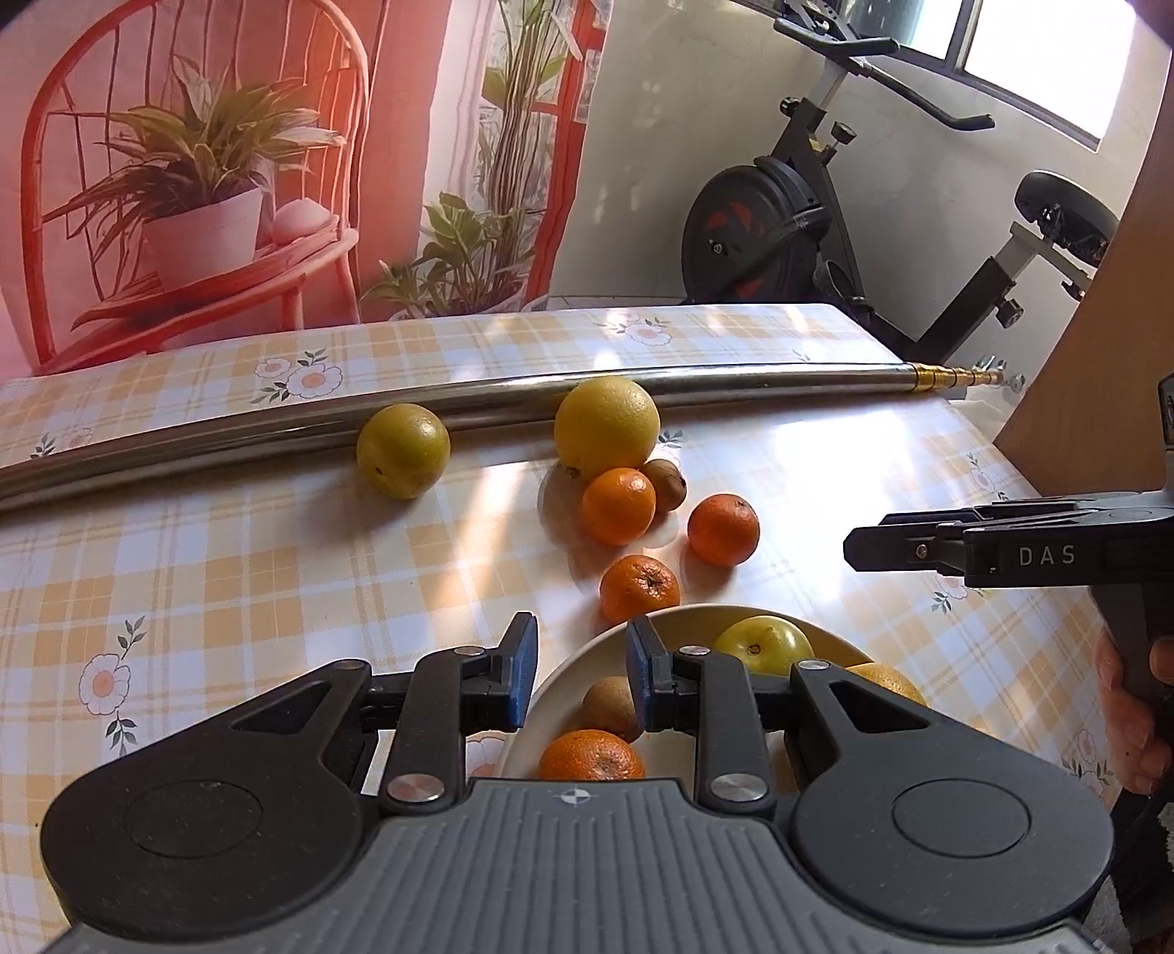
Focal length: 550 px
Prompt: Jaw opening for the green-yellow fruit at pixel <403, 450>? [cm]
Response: Close to 4.6 cm.

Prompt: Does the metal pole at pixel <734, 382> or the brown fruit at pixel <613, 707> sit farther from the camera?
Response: Farther: the metal pole

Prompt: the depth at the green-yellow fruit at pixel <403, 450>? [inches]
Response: Depth: 9.6 in.

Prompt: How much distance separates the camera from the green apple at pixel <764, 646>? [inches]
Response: 7.7 in from the camera.

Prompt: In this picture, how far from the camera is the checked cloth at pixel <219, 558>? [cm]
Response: Roughly 22.1 cm from the viewpoint.

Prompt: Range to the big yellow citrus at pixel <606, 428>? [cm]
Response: I'd estimate 27.4 cm.

